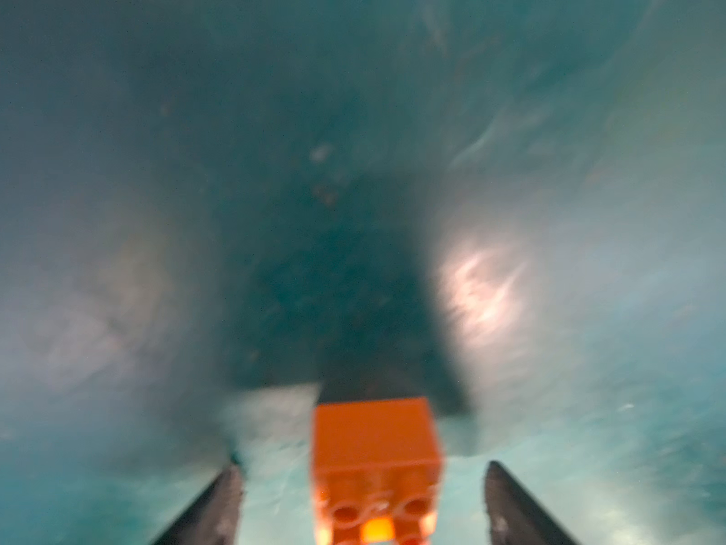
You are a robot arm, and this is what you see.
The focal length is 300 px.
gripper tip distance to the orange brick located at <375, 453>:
0.03 m
